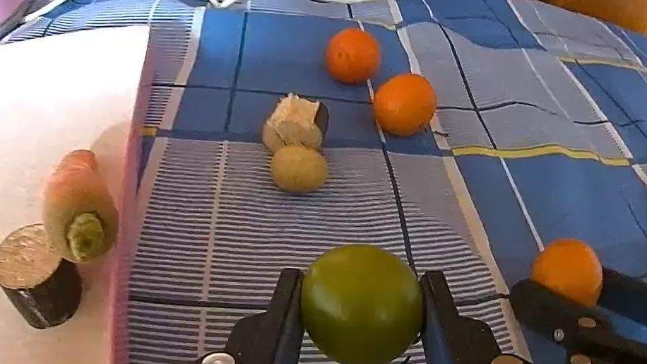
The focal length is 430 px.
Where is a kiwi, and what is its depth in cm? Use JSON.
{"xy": [299, 168], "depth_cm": 21.1}
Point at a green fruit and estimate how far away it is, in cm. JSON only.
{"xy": [362, 306], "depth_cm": 10.0}
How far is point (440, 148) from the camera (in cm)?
27.2
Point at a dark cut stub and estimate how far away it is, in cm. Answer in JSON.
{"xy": [37, 276], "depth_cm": 12.4}
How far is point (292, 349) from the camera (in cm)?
9.4
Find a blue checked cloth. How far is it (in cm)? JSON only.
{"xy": [576, 128], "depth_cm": 32.1}
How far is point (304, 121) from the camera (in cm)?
22.5
